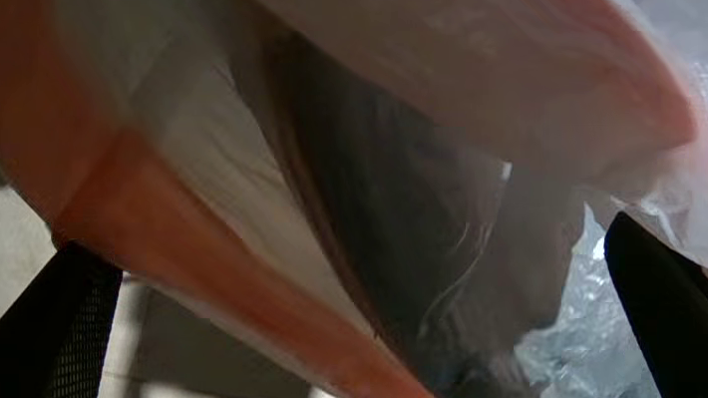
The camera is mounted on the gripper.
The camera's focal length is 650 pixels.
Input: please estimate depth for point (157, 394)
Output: About 0.420 metres
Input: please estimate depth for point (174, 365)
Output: About 0.419 metres
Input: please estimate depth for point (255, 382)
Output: About 0.449 metres
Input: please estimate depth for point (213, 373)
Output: About 0.433 metres
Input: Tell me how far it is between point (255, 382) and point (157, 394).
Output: About 0.069 metres
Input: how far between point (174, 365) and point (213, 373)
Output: About 0.029 metres
